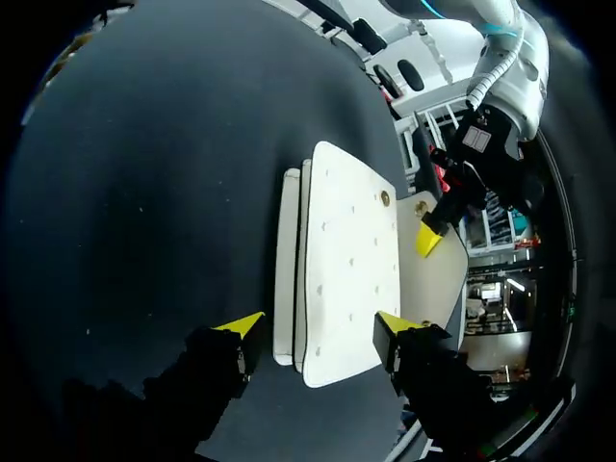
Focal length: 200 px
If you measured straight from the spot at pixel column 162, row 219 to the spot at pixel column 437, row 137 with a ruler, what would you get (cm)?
approximately 350.7cm
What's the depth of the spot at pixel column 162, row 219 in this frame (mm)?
approximately 115mm
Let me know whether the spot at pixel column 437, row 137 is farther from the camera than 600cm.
nope
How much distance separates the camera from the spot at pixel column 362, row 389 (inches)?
approximately 9.9in
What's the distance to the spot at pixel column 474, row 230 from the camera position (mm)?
approximately 2489mm
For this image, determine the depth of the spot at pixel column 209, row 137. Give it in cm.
approximately 14.6cm
